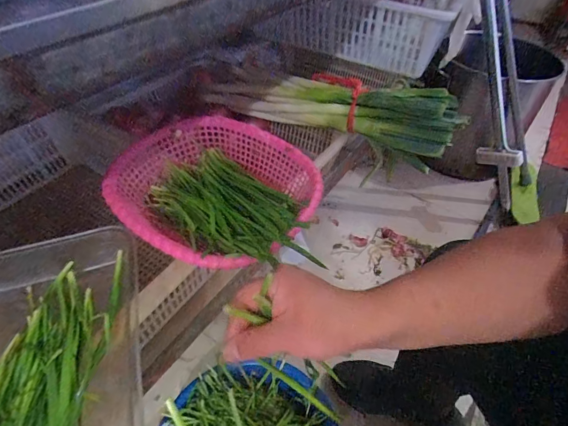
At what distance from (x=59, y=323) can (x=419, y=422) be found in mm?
703

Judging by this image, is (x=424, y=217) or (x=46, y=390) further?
(x=424, y=217)

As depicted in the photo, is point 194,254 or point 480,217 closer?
point 194,254

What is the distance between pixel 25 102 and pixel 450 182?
130.6 centimetres

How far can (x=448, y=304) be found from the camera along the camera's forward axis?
12.63 inches

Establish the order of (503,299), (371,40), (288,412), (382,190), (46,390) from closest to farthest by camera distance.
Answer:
1. (503,299)
2. (46,390)
3. (288,412)
4. (371,40)
5. (382,190)

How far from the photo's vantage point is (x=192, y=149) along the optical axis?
65.0 cm

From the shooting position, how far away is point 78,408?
0.400m

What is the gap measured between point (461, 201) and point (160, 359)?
3.529ft

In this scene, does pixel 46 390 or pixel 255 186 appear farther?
pixel 255 186

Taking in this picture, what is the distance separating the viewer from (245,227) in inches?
18.65

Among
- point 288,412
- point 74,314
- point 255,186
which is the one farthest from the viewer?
point 288,412

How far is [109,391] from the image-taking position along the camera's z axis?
1.381 feet

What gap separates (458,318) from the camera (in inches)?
12.41

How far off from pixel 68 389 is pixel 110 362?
45mm

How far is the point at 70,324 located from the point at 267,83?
66.0 cm

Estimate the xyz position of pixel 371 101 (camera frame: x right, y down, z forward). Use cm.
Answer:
(17.8, -22.7, 72.5)

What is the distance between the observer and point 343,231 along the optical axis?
45.68 inches

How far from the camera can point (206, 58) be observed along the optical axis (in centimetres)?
88.6

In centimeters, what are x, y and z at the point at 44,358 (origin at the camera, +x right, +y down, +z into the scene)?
(-26.6, 16.2, 42.3)

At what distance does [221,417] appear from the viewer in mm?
688

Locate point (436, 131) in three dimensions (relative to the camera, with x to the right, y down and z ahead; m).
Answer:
(0.292, -0.155, 0.672)

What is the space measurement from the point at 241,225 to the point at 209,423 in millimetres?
433
